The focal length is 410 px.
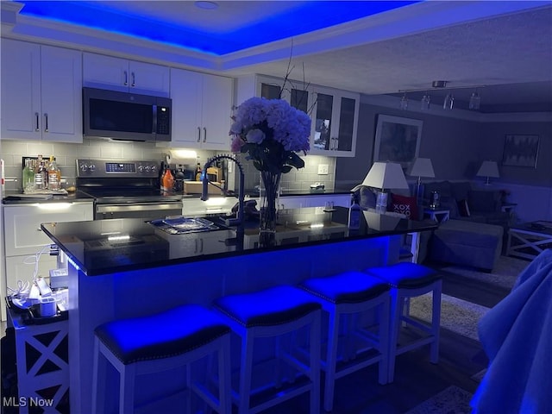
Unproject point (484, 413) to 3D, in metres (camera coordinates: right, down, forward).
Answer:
(0.75, 0.75, 1.47)

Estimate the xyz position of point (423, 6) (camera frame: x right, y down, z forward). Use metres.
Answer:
(0.87, -1.17, 2.37)

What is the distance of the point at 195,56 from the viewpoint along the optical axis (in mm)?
3973

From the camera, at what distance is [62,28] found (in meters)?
3.22

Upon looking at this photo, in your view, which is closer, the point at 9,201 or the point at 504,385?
the point at 504,385

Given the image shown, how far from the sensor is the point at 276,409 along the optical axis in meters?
2.20

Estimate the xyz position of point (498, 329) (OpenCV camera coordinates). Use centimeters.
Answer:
(80, 44, 145)

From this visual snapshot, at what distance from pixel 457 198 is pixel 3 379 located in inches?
275

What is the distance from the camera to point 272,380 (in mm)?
2354

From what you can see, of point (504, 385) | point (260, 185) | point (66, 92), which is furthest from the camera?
point (66, 92)

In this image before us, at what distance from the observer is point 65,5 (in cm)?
313

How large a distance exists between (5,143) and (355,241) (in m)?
3.11

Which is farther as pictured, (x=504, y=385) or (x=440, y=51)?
(x=440, y=51)

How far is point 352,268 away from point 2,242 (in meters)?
2.66

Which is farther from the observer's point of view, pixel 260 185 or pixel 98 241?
pixel 260 185

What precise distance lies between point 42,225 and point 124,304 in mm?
787

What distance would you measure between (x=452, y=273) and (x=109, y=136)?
4122mm

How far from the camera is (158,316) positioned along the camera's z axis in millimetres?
1691

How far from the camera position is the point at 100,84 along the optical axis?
3654 mm

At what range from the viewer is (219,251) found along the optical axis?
5.95 ft

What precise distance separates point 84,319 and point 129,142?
9.26 ft

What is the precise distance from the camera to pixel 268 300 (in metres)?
1.94

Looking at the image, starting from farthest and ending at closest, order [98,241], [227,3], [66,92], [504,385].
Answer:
[66,92] > [227,3] > [98,241] > [504,385]
